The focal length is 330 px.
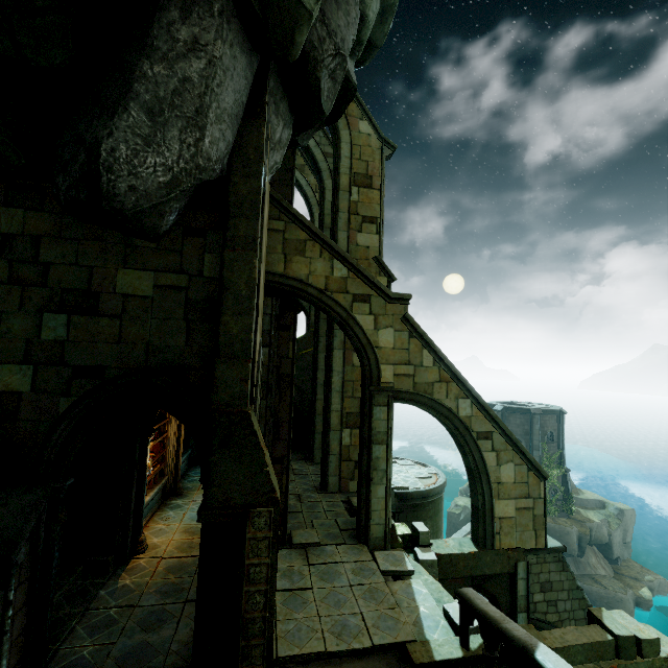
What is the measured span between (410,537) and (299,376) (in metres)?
11.5

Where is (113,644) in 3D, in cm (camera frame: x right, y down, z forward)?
(-408, 575, 618)

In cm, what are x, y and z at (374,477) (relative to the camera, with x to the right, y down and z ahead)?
(119, 424, 987)

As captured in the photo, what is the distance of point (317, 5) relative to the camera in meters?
5.44

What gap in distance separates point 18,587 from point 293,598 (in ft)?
16.7

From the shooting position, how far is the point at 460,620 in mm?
6293

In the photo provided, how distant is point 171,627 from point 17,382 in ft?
18.1

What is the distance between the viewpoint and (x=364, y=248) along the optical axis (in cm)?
1498

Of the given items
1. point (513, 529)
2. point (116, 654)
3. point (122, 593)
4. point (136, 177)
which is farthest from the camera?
point (513, 529)

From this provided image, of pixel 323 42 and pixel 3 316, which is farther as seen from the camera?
pixel 323 42

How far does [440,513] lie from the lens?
15.8 m

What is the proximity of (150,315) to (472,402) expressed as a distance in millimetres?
9491

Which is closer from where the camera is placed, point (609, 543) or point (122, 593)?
point (122, 593)

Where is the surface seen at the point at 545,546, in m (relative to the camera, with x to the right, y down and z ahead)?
(6.88, 6.91, 10.87)

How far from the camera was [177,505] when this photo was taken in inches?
474

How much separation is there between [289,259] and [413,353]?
15.8 feet

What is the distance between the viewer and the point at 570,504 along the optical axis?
104 feet

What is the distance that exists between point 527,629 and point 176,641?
267 inches

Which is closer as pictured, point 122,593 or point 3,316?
point 3,316

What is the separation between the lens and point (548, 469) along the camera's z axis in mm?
31938

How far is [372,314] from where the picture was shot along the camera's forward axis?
34.0 feet

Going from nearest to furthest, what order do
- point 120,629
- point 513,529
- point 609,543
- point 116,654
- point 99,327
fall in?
point 99,327 → point 116,654 → point 120,629 → point 513,529 → point 609,543

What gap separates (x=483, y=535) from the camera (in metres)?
10.6
